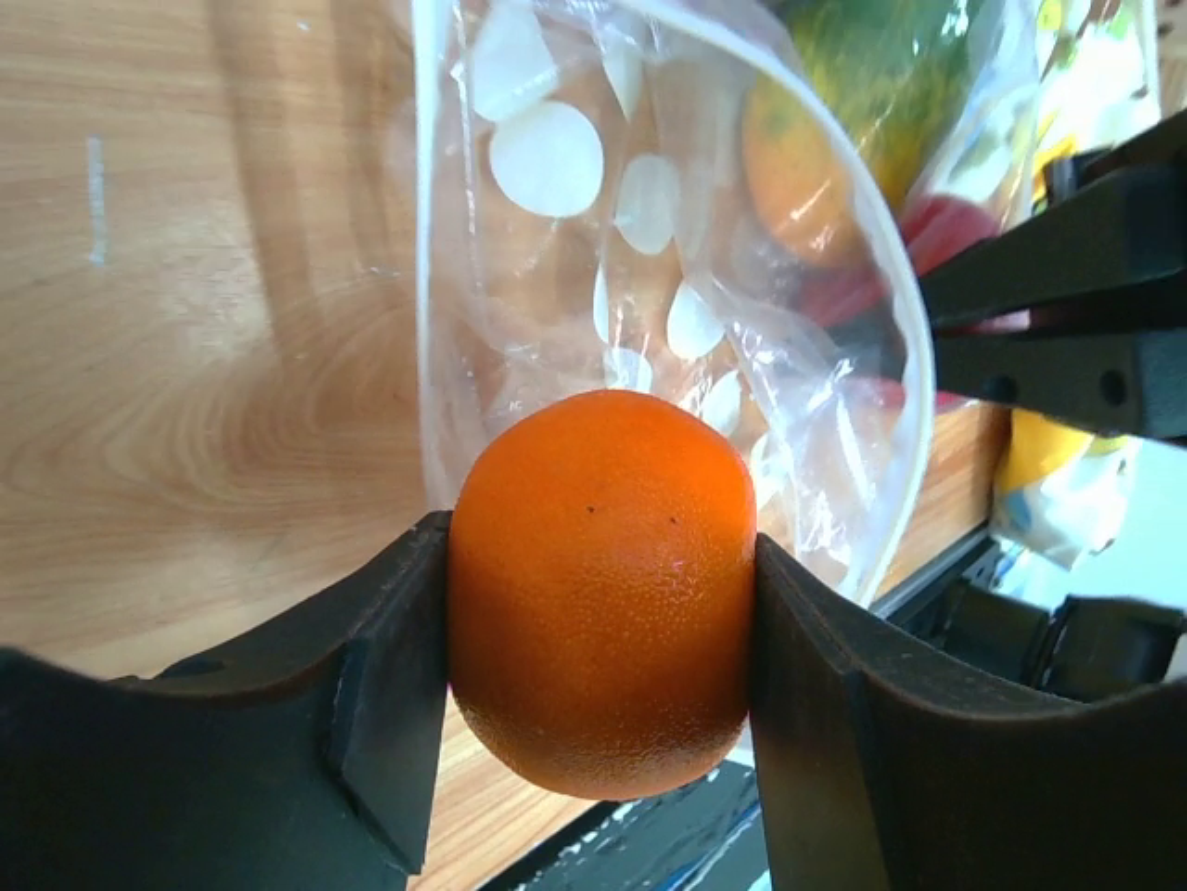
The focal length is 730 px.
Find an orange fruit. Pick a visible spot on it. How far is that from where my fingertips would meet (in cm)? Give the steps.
Where the fingertips would meet: at (601, 542), depth ≈ 14.9 cm
Orange fruit: at (603, 529), depth ≈ 11.5 cm
Forward = object depth − fingertip depth = 11.5 − 14.9 = -3.4 cm
Right of the fingertips ≈ 0.1 cm
Down from the fingertips ≈ -0.6 cm
Straight-line distance = √(forward² + right² + down²) = √((-3.4)² + 0.1² + (-0.6)²) = 3.5 cm
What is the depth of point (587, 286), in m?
0.20
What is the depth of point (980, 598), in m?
0.49
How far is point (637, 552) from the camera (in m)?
0.11
